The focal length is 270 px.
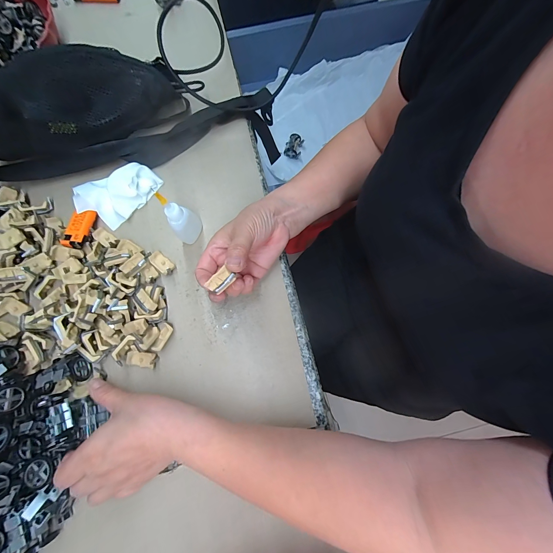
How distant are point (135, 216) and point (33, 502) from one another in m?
0.318

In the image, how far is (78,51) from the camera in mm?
316

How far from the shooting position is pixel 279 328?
318 millimetres

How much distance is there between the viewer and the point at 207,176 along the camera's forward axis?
1.224 feet

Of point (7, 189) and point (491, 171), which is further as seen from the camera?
point (7, 189)

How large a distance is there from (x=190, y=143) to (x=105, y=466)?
0.381m

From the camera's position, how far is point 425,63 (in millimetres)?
208

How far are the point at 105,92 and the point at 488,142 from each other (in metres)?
0.404

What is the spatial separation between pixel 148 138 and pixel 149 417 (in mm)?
341

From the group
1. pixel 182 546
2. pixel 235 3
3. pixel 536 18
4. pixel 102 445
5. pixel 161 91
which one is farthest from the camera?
pixel 235 3

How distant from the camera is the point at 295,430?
25.5 centimetres

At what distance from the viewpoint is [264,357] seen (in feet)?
1.019

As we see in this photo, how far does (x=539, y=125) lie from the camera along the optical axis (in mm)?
146

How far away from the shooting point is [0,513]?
256 millimetres

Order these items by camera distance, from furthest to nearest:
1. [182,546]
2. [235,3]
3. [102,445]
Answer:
1. [235,3]
2. [182,546]
3. [102,445]

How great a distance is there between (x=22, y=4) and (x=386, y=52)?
0.734m

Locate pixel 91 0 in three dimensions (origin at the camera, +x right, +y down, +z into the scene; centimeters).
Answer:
(-31.6, -46.6, 45.8)

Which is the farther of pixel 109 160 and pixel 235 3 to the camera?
pixel 235 3

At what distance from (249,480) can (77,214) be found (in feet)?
1.159

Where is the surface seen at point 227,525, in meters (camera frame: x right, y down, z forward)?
(-0.051, 0.254, 0.276)

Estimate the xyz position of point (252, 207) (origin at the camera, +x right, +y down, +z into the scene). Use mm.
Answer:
(-28, -75, 301)

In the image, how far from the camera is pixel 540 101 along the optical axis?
14.4cm

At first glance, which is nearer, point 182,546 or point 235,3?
point 182,546
